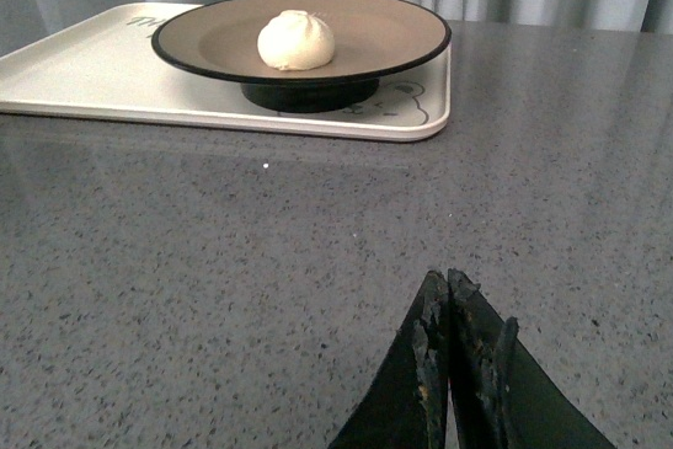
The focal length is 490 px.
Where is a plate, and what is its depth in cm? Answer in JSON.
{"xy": [384, 35], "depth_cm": 43.4}
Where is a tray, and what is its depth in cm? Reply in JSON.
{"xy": [96, 69], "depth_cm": 44.2}
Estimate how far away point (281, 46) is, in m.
0.358
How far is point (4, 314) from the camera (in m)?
0.203
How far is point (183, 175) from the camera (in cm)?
29.7
